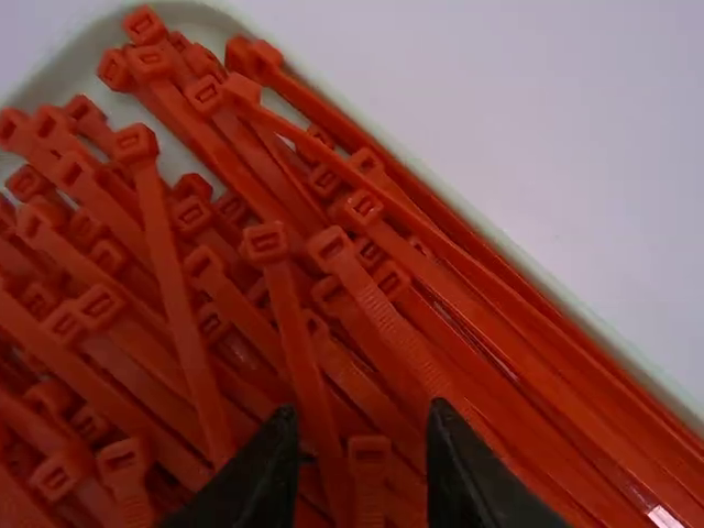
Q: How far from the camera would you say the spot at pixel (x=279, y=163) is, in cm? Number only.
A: 11.1
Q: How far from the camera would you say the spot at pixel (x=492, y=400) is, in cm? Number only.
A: 10.3
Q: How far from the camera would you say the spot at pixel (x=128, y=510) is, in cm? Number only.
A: 9.1
